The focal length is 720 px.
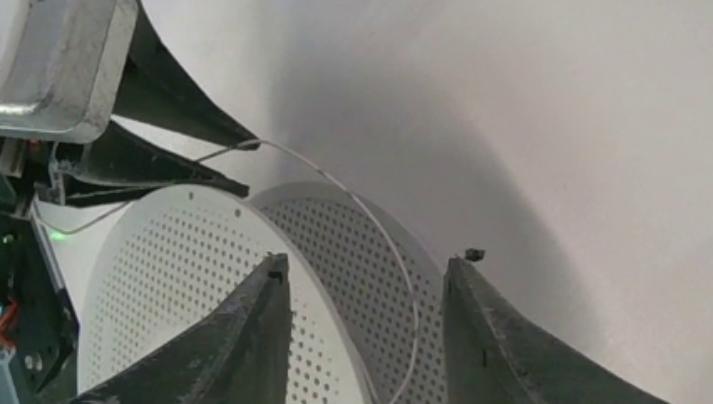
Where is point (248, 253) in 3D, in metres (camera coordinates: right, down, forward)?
(-0.038, 0.018, 0.259)

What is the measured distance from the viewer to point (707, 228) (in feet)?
0.686

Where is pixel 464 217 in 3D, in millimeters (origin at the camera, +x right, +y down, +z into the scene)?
(41, 6, 271)

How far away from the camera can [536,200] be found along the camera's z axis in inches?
9.80

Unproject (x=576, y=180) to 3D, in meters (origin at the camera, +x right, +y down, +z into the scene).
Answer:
(0.073, -0.007, 0.238)

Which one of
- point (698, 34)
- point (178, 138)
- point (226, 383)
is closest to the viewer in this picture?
point (226, 383)

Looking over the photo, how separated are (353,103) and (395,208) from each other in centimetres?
5.0

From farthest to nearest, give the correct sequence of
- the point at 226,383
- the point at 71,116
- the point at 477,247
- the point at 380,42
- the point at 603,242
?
the point at 380,42
the point at 477,247
the point at 603,242
the point at 71,116
the point at 226,383

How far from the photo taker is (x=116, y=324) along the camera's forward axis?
318 mm

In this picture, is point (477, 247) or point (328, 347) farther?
point (477, 247)

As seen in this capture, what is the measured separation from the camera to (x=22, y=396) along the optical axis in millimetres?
561

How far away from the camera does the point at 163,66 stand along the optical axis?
0.273 meters

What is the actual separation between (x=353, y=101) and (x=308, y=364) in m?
0.125

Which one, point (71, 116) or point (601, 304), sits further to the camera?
point (601, 304)

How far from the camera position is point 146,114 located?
11.44 inches

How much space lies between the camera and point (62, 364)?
1.685ft

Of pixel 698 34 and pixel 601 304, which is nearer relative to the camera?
pixel 698 34

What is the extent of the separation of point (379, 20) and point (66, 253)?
0.319m

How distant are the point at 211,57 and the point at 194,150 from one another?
0.049m

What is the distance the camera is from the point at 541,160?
247 mm

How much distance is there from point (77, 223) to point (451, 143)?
31.8cm

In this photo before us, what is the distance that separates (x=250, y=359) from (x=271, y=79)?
0.267 metres

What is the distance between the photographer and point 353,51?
0.307m
